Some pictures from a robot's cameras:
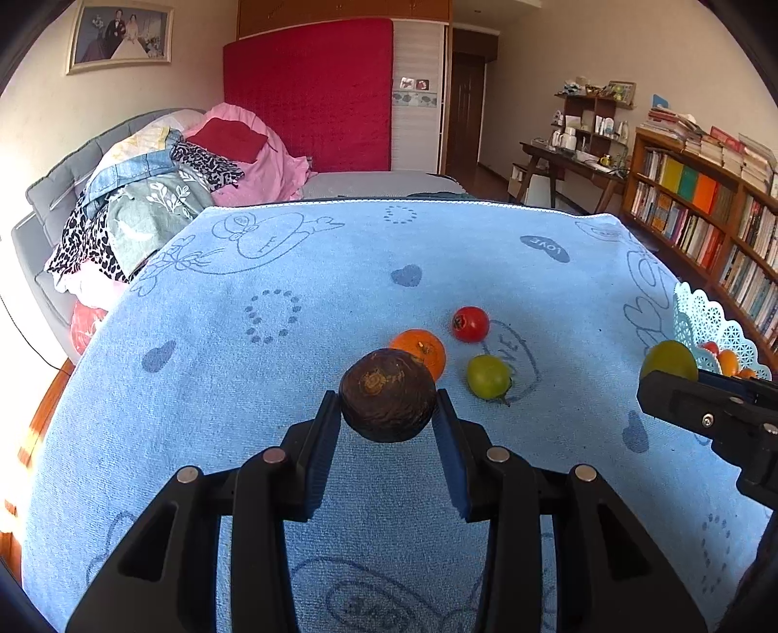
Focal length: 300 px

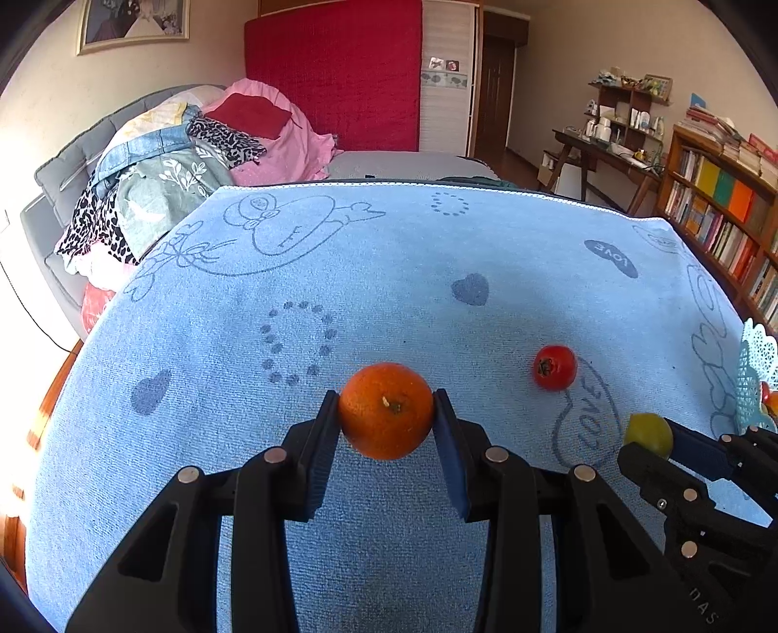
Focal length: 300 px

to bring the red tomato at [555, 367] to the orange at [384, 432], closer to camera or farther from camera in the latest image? closer
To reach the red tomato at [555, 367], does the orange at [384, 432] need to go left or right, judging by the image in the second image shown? right
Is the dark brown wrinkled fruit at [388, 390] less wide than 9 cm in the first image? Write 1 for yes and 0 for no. 1
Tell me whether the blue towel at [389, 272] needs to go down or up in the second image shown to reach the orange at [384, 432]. down
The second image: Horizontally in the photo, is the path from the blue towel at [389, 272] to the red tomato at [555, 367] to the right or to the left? right
